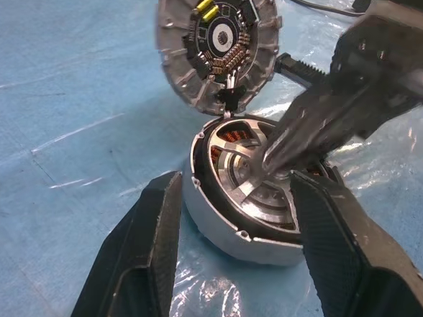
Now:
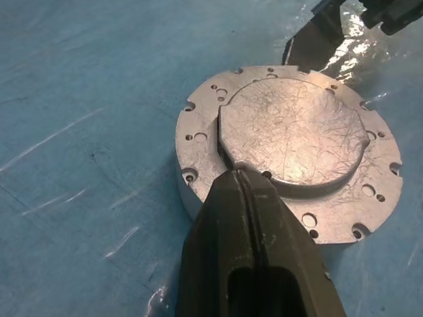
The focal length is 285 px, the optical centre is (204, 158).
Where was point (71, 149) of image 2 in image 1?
[95, 143]
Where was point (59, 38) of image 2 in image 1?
[96, 47]
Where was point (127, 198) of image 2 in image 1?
[134, 189]
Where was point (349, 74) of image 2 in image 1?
hidden
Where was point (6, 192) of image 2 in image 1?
[40, 167]
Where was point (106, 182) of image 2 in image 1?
[119, 174]
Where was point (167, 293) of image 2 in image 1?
hidden
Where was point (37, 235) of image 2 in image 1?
[60, 205]
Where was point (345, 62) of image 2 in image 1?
hidden
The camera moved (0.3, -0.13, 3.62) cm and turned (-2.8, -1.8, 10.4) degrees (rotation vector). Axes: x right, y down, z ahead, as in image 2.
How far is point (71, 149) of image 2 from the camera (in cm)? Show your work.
In image 1: (95, 143)
Lens distortion: small
Corrected for the turn = (95, 143) rotated by (2.8, 1.8, -10.4) degrees = (103, 148)
Shift in x = 103 - 71 = 32 px
Pixels from centre = 103 - 204 = -101 px
Depth = (focal length * move right - pixels from centre * move ahead) / shift = (285 * 0.3 - (-101) * 3.62) / 32 = (85.5 - (-365.62)) / 32 = 451.12 / 32 = 14.1 cm
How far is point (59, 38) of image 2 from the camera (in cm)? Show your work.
In image 1: (96, 47)
Lens distortion: small
Corrected for the turn = (96, 47) rotated by (2.8, 1.8, -10.4) degrees = (85, 53)
Shift in x = 85 - 59 = 26 px
Pixels from centre = 85 - 204 = -119 px
Depth = (focal length * move right - pixels from centre * move ahead) / shift = (285 * 0.3 - (-119) * 3.62) / 26 = (85.5 - (-430.78)) / 26 = 516.28 / 26 = 19.9 cm
